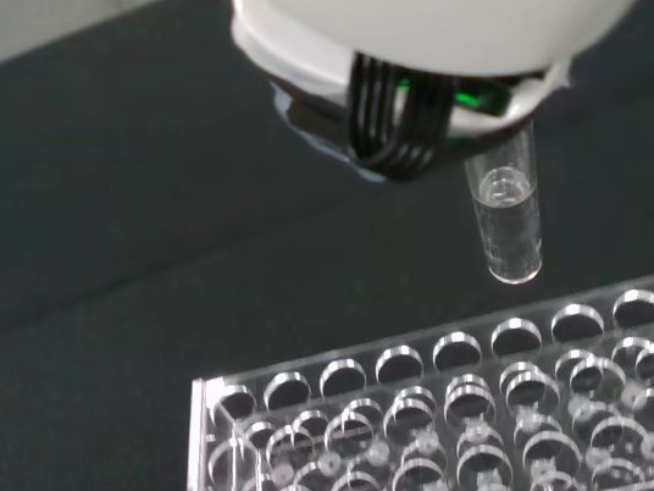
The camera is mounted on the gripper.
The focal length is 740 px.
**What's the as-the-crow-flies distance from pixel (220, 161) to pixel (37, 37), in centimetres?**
30.6

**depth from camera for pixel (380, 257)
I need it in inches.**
17.2

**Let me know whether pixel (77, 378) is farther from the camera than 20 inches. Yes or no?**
no

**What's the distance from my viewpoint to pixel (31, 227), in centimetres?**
54.0

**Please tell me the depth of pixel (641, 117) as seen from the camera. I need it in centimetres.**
45.0

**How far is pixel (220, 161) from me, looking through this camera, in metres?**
0.531

